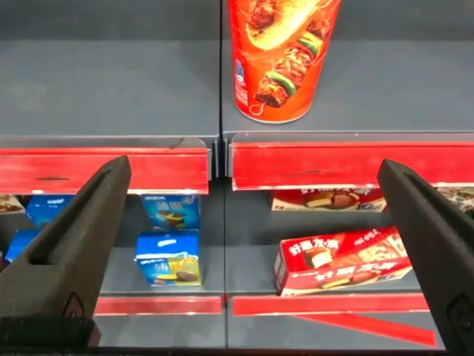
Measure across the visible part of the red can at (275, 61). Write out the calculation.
Real span ≈ 6.5 cm
Edges: (232, 61), (323, 61)
Span in pixels = 323 − 232 = 91 px
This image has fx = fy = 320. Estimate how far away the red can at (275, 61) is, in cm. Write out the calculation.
Distance = focal length × real span ÷ span in pixels = 320 × 6.5 ÷ 91 = 22.9 cm
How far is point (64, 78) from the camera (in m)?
0.314
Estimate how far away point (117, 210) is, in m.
0.109
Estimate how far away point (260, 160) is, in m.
0.251
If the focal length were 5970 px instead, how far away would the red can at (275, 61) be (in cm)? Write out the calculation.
Distance = focal length × real span ÷ span in pixels = 5970 × 6.5 ÷ 91 = 426.4 cm
